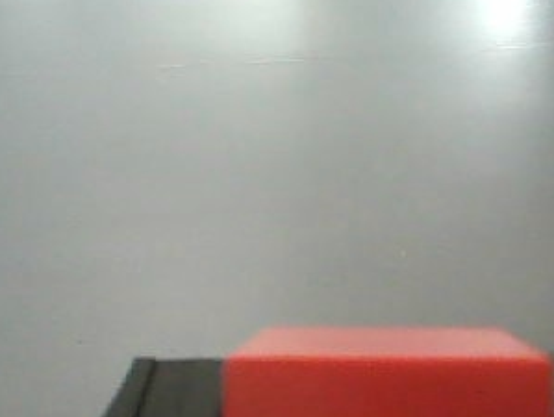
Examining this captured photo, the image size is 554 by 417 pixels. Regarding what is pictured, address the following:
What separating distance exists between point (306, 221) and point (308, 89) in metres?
0.463

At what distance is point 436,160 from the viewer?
181.1 cm

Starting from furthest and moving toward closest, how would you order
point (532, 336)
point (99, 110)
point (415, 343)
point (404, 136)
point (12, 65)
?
point (12, 65) > point (99, 110) > point (404, 136) > point (532, 336) > point (415, 343)

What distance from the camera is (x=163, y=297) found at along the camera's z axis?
1.606 metres

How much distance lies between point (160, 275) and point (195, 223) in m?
0.145

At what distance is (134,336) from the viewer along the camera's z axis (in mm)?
1541

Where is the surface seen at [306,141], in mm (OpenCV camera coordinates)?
(62, -140, 1915)

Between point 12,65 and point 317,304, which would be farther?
point 12,65

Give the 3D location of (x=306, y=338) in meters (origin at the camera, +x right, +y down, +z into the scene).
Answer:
(0.003, 0.014, 0.103)

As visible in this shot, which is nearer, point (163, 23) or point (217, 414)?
point (217, 414)

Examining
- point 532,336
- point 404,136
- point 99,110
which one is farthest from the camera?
point 99,110

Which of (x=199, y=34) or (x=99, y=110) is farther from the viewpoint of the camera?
(x=199, y=34)

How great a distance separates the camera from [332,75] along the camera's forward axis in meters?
2.111

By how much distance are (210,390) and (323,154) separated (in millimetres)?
1777

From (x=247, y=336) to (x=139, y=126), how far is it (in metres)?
0.689

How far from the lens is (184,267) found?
1658 millimetres

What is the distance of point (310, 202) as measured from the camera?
1758 mm

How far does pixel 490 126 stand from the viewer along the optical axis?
73.86 inches

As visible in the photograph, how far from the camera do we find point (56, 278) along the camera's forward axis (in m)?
1.672

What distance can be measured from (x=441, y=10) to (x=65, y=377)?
1342 millimetres

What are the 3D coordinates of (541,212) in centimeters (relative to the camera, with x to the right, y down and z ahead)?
(48.7, 0.8, 164.9)

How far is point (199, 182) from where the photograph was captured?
1.850 metres

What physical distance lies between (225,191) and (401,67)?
570mm
